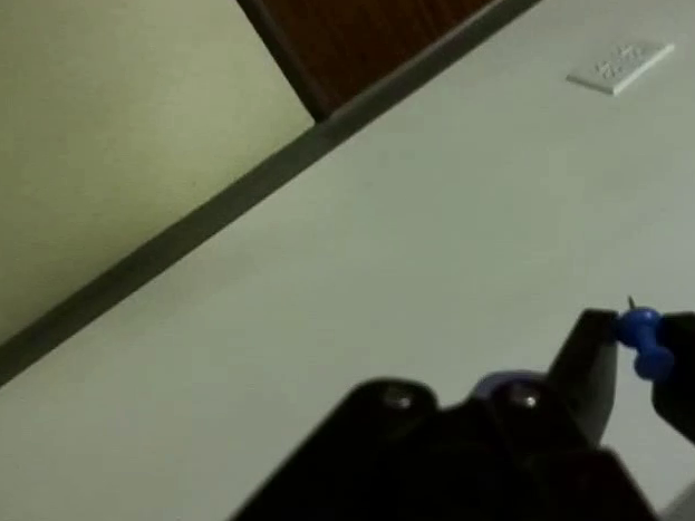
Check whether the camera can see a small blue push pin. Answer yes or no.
Yes

